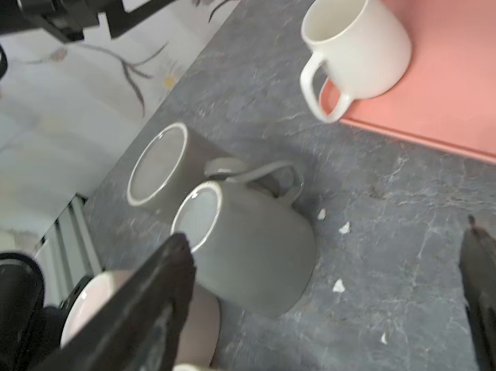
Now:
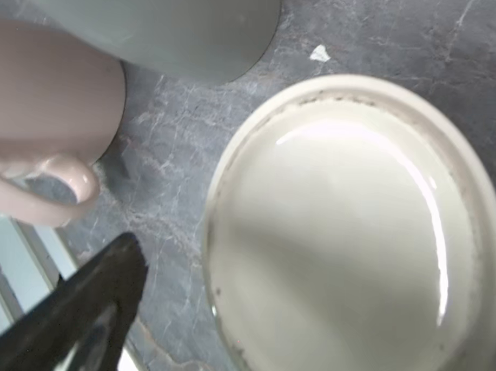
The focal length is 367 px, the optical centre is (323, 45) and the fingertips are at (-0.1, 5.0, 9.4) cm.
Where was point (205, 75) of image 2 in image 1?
[269, 309]
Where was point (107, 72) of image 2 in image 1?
[210, 309]
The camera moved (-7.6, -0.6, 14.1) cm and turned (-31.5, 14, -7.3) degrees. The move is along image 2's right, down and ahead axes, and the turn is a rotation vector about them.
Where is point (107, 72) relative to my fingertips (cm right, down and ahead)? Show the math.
In image 1: (210, 309)
Lens distortion: small
Corrected for the turn = (210, 309) rotated by (31.5, -14, 7.3) degrees = (115, 65)
Shift in x = 115 - 107 = 8 px, too small to triangulate
Depth by eye ≈ 21.8 cm
Right of the camera = (x - centre x) * depth / focal length = (107 - 323) * 21.8 / 367 = -12.8 cm
Down from the camera = (y - centre y) * depth / focal length = (72 - 45) * 21.8 / 367 = 1.6 cm
From the fingertips = (right, down, depth) - fingertips = (-12.8, 1.6, 21.8) - (-0.1, 5.0, 9.4) = (-12.7, -3.4, 12.4) cm
Between the fingers? no
